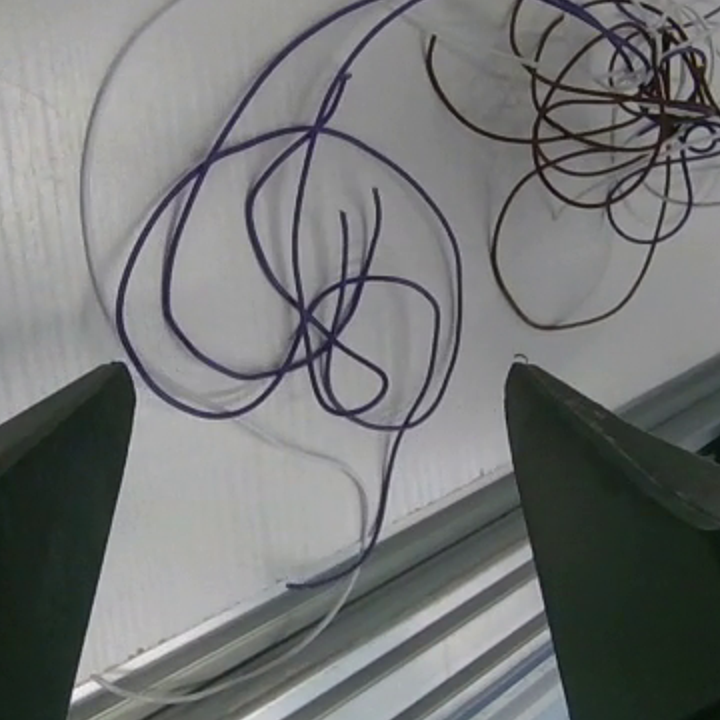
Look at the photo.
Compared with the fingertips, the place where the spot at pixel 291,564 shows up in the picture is lower.
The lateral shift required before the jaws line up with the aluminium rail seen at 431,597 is 5.6 cm to the right.
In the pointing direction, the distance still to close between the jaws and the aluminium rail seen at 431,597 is 2.1 cm.
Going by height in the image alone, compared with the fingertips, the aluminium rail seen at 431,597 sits lower.
